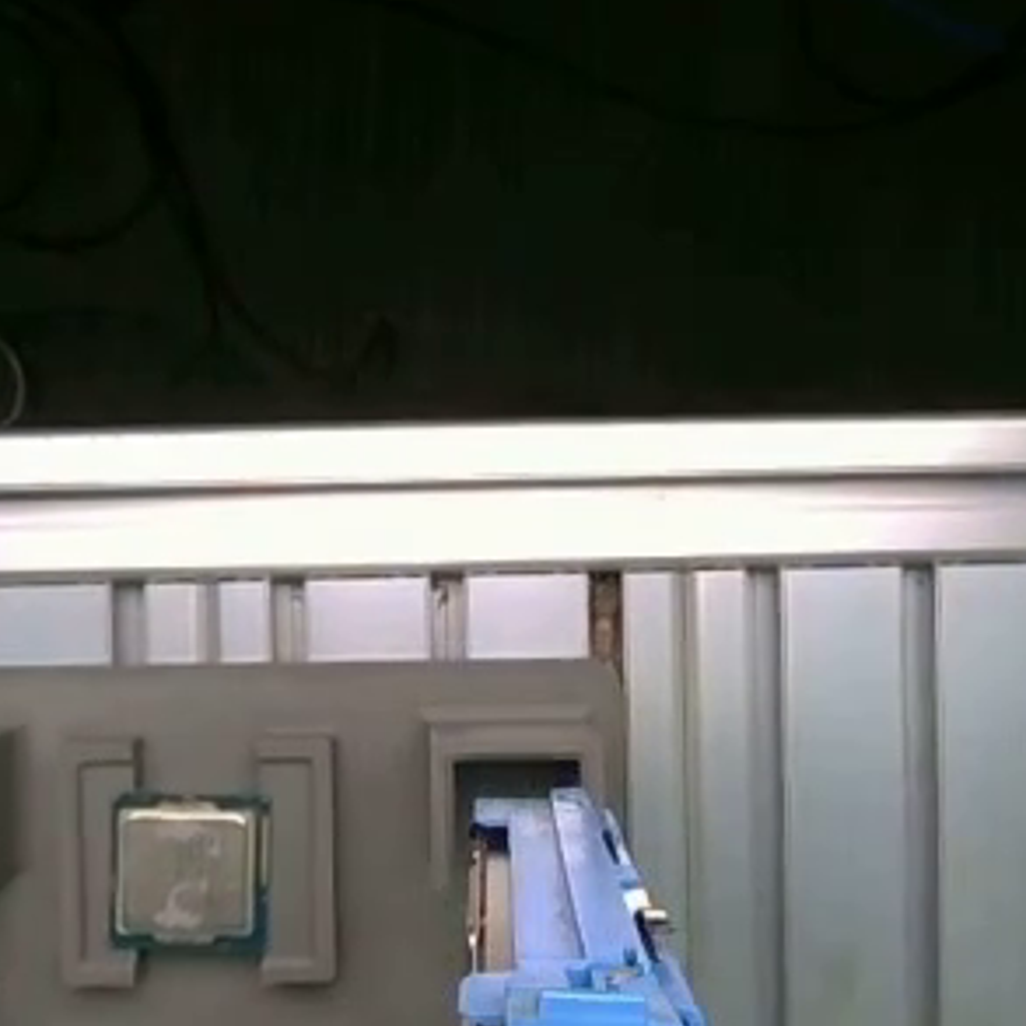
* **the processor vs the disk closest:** The disk.
